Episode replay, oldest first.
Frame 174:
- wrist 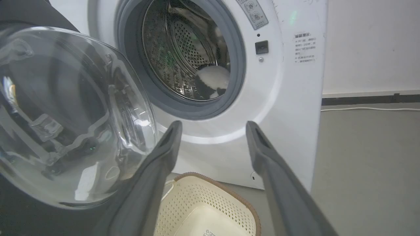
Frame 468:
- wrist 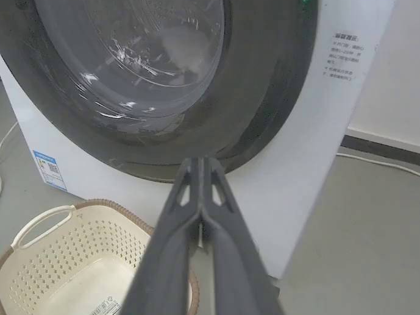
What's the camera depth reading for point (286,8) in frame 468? Roughly 10.2 in from the viewpoint.
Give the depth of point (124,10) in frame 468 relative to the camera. Somewhere near 16.3 in.
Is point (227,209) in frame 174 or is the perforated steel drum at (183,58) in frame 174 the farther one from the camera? The perforated steel drum at (183,58) in frame 174 sits farther back.
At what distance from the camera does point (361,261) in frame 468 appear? Roughly 26.6 in.
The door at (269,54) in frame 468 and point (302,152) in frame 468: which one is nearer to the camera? I'd say the door at (269,54) in frame 468.
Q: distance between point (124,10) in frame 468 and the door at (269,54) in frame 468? That's roughly 9.6 in.
